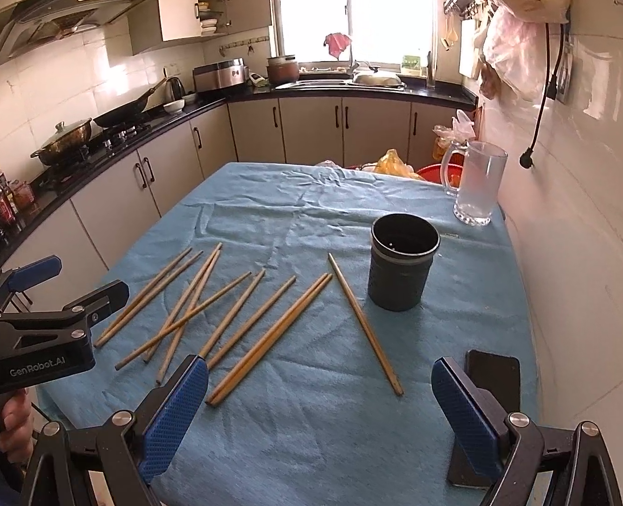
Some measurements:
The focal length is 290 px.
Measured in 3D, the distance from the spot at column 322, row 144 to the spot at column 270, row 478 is 163 cm.
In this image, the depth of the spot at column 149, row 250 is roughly 48 cm.
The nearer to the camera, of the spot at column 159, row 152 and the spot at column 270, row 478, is the spot at column 270, row 478.
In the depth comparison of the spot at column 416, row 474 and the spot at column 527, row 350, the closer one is the spot at column 416, row 474.
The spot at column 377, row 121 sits 140 cm from the camera.
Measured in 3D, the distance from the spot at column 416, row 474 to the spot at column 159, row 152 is 147 cm.
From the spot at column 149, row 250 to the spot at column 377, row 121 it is 133 cm.
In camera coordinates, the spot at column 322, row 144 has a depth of 159 cm.
